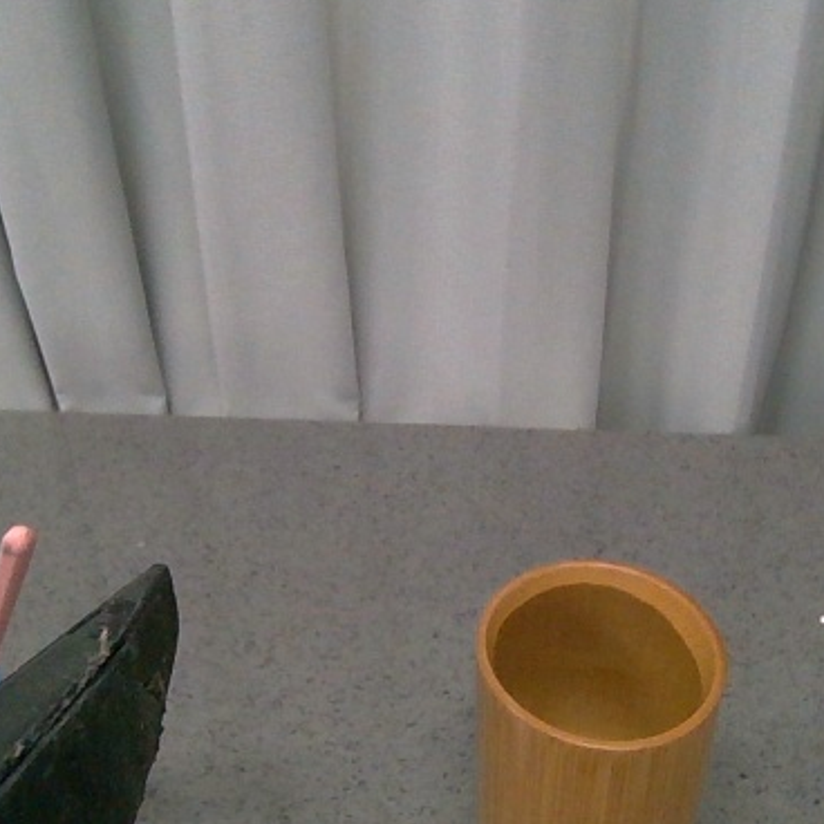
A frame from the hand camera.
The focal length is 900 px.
Check: the cup located at (601, 659) lies to the left of the end effector? no
Report the distance the cup located at (601, 659) lies ahead of the fingertips along the gripper's heading. 17.2 centimeters
